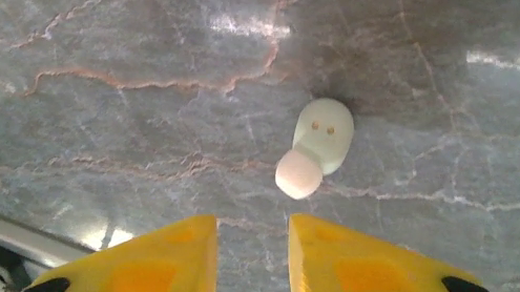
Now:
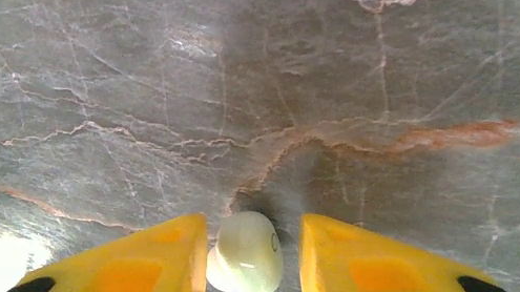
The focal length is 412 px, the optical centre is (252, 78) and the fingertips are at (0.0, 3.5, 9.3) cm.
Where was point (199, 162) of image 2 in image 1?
out of view
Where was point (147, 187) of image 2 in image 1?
[194, 29]
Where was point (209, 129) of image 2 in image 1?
out of view
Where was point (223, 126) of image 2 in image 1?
out of view
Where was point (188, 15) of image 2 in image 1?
out of view
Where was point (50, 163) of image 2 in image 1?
[107, 27]
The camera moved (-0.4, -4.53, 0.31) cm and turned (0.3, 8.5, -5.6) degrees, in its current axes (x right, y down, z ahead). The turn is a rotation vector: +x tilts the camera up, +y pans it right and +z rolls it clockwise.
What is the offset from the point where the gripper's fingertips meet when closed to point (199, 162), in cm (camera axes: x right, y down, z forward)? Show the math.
In image 1: out of view, so can't triangulate
Depth ≈ 10.1 cm
Right of the camera = (x - centre x) * depth / focal length = (199 - 252) * 10.1 / 412 = -1.3 cm
Down from the camera = (y - centre y) * depth / focal length = (162 - 78) * 10.1 / 412 = 2.1 cm
From the fingertips = (right, down, depth) - fingertips = (-1.3, 2.1, 10.1) - (0.0, 3.5, 9.3) = (-1.3, -1.4, 0.8) cm
Would the fingertips close on that exact spot? maybe
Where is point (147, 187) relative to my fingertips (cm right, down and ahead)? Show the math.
In image 1: (194, 29)
Lens distortion: small
Corrected for the turn = (194, 29) rotated by (-0.3, -8.5, 5.6) degrees = (135, 21)
Shift in y = 21 - 187 = -166 px
Pixels from centre = 21 - 78 = -57 px
Depth = (focal length * move down - pixels from centre * move ahead) / shift = (412 * (-4.53) - (-57) * 0.31) / (-166) = (-1866.36 - (-17.67)) / (-166) = -1848.69 / (-166) = 11.1 cm
Right of the camera = (x - centre x) * depth / focal length = (147 - 252) * 11.1 / 412 = -2.8 cm
Down from the camera = (y - centre y) * depth / focal length = (187 - 78) * 11.1 / 412 = 2.9 cm
From the fingertips = (right, down, depth) - fingertips = (-2.8, 2.9, 11.1) - (0.0, 3.5, 9.3) = (-2.8, -0.6, 1.8) cm
Would the fingertips close on that exact spot? no
